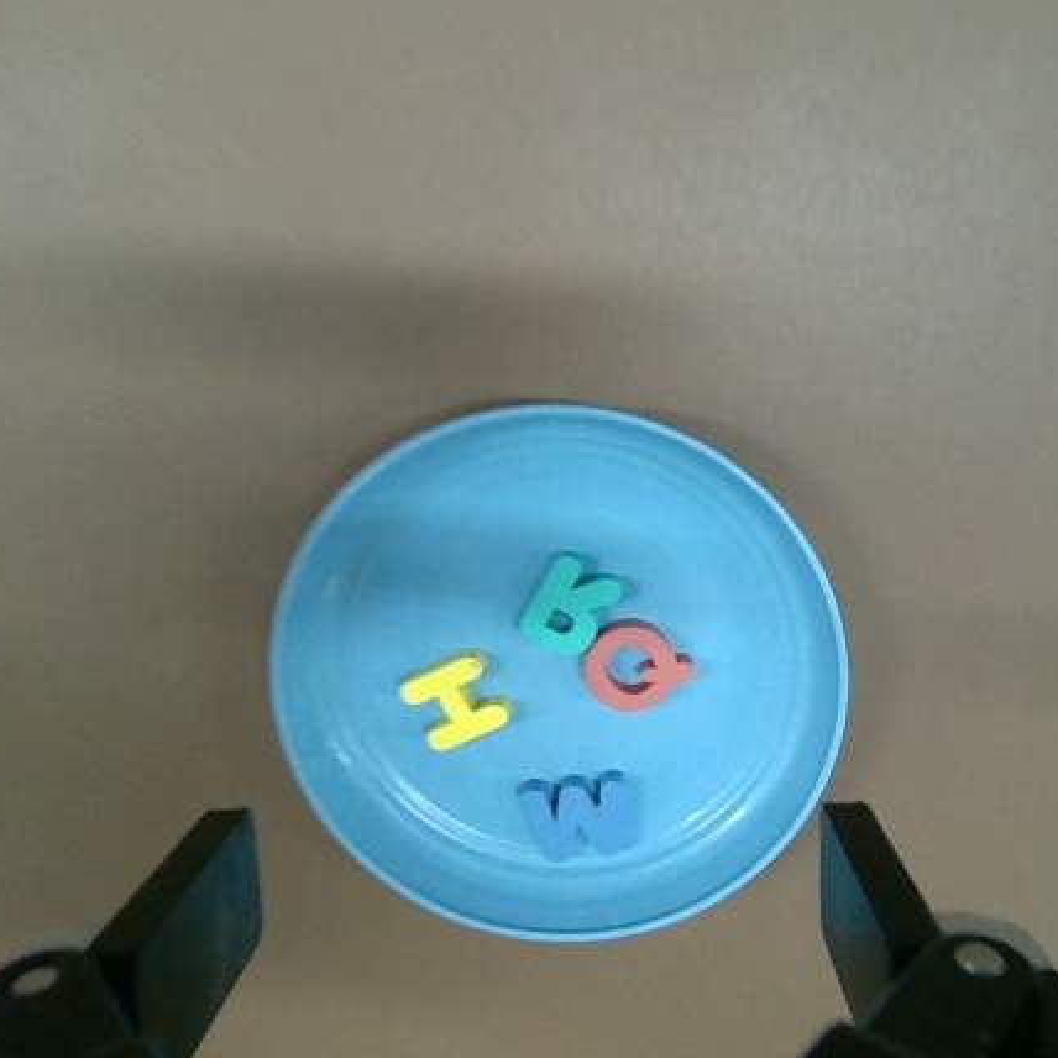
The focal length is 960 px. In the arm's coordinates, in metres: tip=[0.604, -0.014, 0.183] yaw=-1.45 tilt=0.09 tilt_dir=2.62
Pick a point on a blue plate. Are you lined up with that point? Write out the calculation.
Blue plate: pixel (629, 772)
Going straight down, the gripper lands at: (594, 544)
Gap right in the picture ≈ 0.011 m
Gap up in the picture ≈ -0.087 m
Picture right, in the arm's axes = (cos(yaw), sin(yaw)) = (cos(-1.45), sin(-1.45)) = (0.121, -0.993)
Picture up, in the arm's axes = (-sin(yaw), cos(yaw)) = (0.993, 0.121)
Move = gap right · picture right + gap up · picture up = 0.011 · (0.121, -0.993) + (-0.087) · (0.993, 0.121) = (-0.085, -0.021) m
Target = tip + move = (0.604, -0.014) + (-0.085, -0.021) = (0.519, -0.035) m
Distance to move = √((-0.085)² + (-0.021)²) = 0.088 m
Lined up (within 0.02 m)? 0.088 ≥ 0.02, so no
